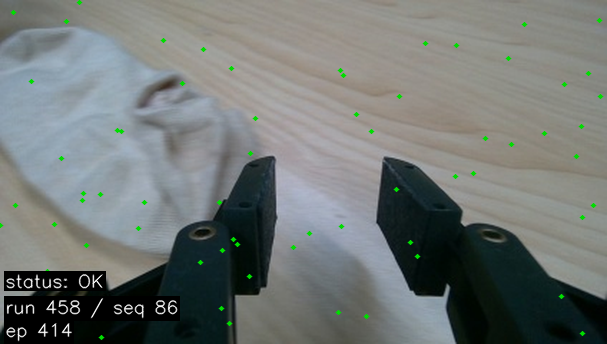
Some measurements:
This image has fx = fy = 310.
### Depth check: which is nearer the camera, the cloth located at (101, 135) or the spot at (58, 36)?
cloth located at (101, 135)

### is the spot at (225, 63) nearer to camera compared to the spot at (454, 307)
No.

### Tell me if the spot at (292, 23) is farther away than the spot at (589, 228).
Yes.

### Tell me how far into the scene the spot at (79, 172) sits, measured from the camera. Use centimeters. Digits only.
13.9

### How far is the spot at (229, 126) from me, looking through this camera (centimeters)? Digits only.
16.6

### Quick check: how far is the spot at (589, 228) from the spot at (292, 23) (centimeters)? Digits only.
20.8

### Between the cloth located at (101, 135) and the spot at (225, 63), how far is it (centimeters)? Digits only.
8.6

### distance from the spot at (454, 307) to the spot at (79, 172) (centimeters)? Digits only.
15.4

